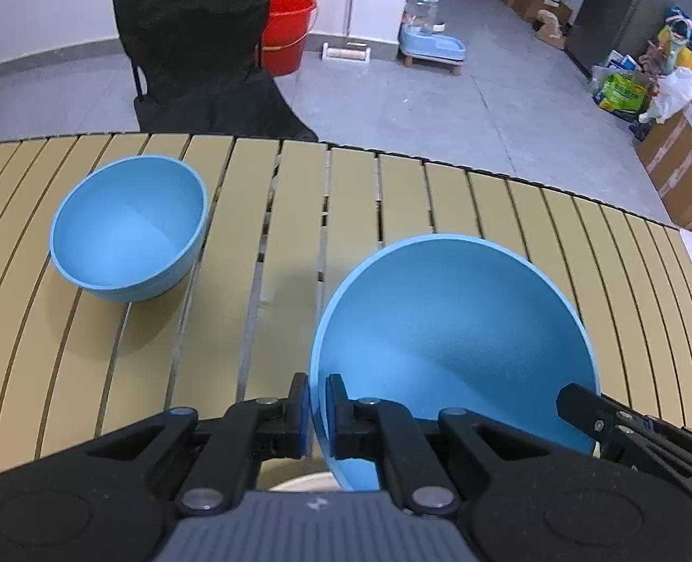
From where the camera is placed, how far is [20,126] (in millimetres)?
1123

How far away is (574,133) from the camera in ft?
5.046

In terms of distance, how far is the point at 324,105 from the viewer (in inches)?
51.43

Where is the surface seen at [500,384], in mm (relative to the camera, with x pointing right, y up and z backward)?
(85, -56, -200)

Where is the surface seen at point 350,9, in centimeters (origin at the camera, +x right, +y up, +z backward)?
(3.5, 109.7, -131.9)

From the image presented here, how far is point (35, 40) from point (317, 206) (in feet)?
6.778

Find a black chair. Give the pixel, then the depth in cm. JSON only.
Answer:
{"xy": [199, 57], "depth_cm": 76.2}

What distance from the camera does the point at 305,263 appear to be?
371 mm

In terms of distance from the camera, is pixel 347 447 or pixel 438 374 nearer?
pixel 347 447

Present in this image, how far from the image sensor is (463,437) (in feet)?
0.264

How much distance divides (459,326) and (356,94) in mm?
1369

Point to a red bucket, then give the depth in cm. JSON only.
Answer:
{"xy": [286, 29], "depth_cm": 116.7}

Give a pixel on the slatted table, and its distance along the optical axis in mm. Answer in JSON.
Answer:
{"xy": [30, 356], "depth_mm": 277}

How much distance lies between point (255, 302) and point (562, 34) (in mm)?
3197

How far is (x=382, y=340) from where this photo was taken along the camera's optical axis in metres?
0.199

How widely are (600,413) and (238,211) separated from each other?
36.0 cm

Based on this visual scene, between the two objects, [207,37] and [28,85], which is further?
[28,85]

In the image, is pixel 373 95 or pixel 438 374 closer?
pixel 438 374

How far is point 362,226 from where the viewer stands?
0.402 m

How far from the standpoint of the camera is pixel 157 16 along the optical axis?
2.041 ft

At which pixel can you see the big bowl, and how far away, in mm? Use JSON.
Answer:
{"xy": [452, 341], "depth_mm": 208}

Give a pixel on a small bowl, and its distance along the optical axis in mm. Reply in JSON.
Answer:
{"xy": [127, 235], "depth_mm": 345}
